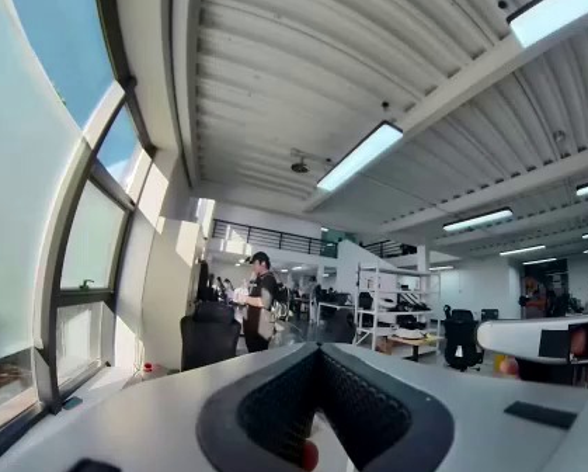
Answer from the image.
Operator: Find the difference in distance from the camera, the spot at pixel (324, 159) versus the spot at pixel (214, 54). Answer in feet. Round it.
Robot: I'd say 4ft.
Operator: Of the two, the spot at pixel (305, 52) and the spot at pixel (431, 211), which one is farther back?
Robot: Probably the spot at pixel (431, 211).
Operator: Please give distance of the spot at pixel (214, 54) from the spot at pixel (431, 211). Answer in feet. Round it.
Robot: Straight line: 11ft.
Operator: Depth of the spot at pixel (195, 124) from the viewer (feet)? Round it.
Robot: It's 6ft away.
Operator: Looking at this photo, is the spot at pixel (268, 337) or the spot at pixel (414, 347) farther from where the picture was taken?
Robot: The spot at pixel (414, 347) is more distant.
